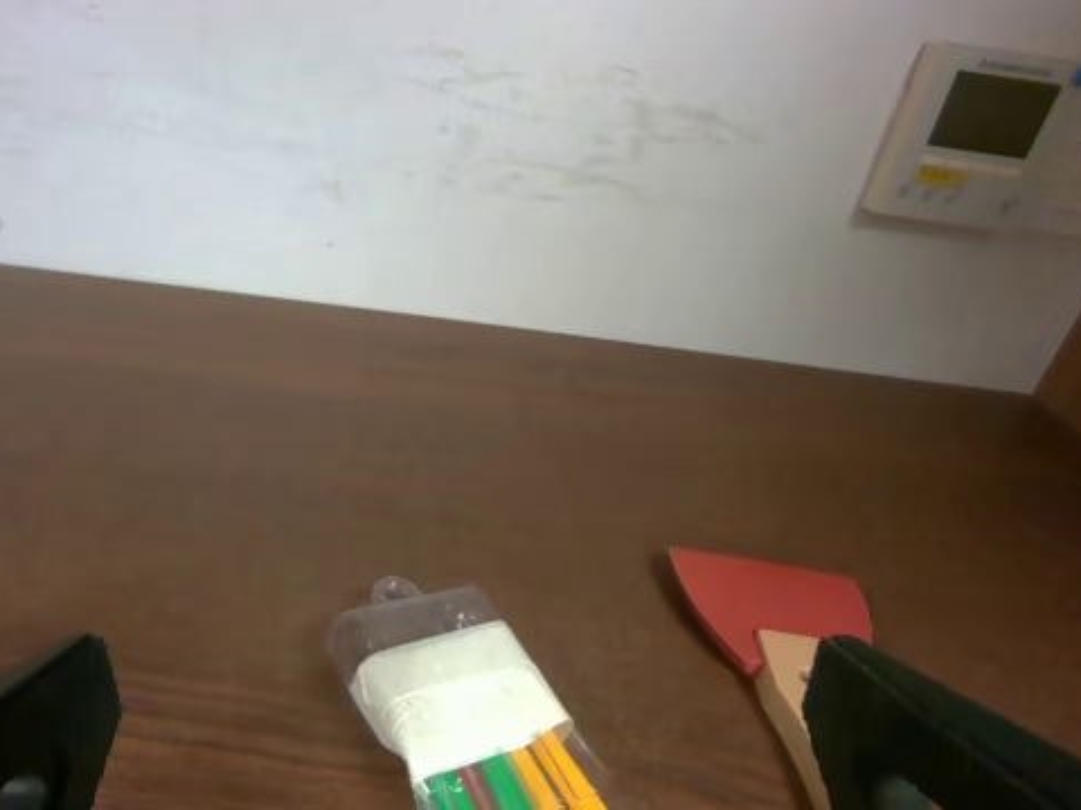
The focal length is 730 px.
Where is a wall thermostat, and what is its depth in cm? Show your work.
Position in the image: (987, 122)
Opposite edges: (964, 224), (990, 50)
Span in pixels = sqrt((990 - 964)**2 + (224 - 50)**2) = 176 px
Real span ~ 12.7 cm
Depth = focal length * real span / span in pixels = 730 * 12.7 / 176 = 52.7 cm
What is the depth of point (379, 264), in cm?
60.8
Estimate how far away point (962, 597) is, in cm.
39.9
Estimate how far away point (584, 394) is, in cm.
54.2
